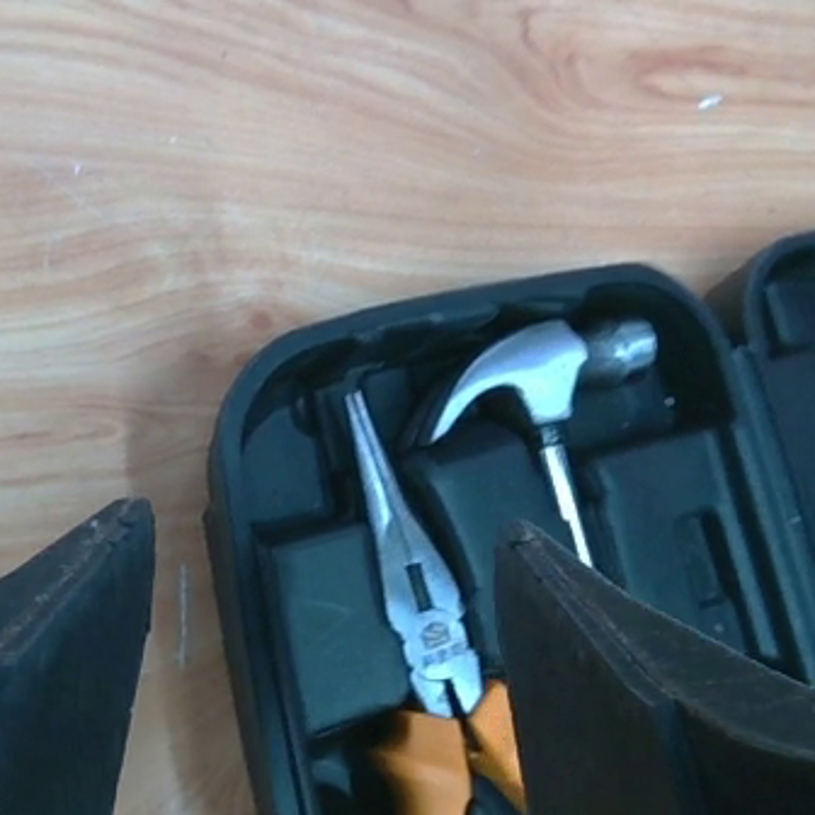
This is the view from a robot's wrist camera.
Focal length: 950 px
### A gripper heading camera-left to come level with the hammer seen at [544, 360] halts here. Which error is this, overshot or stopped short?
Overshot

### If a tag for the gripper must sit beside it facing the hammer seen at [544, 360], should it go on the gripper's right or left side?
Right

